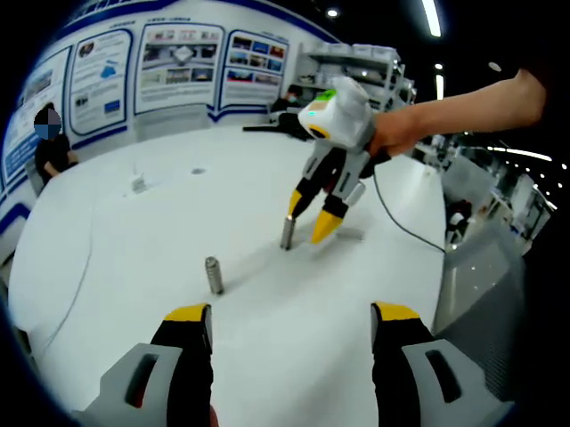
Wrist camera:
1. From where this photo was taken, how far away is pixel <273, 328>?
18.0 cm
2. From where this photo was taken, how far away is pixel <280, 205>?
37.7 cm
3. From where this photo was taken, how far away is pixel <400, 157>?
122.0 cm
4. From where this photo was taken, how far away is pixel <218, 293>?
20.3 cm
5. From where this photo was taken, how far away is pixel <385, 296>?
23.0 cm
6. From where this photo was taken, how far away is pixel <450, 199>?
89.9 cm
